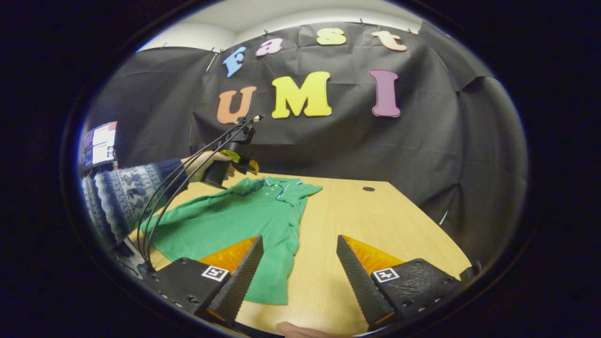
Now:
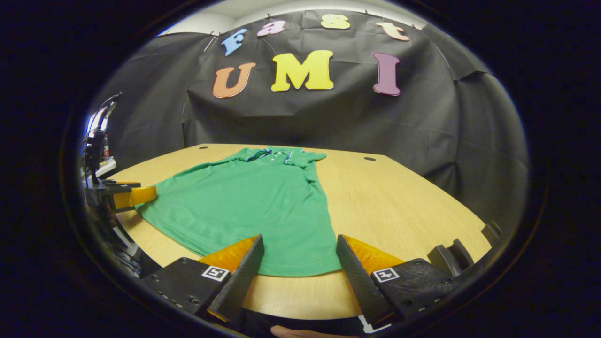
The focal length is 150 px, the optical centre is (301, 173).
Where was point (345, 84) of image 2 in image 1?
[344, 108]
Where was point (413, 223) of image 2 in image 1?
hidden
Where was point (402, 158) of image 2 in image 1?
[405, 183]
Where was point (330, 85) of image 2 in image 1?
[328, 111]
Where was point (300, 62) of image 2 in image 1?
[298, 86]
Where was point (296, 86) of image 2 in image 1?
[296, 113]
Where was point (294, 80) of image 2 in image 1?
[293, 107]
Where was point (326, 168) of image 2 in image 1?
[317, 204]
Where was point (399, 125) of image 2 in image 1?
[401, 148]
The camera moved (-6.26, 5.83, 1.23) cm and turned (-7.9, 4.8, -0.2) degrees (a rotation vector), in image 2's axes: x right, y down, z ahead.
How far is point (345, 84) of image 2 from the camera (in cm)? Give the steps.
Same point in image 1: (344, 108)
Lens distortion: too large to triangulate
Estimated depth ≈ 61.0 cm
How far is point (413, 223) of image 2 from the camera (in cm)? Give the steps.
Same point in image 1: hidden, so can't triangulate
Estimated depth ≈ 17.3 cm
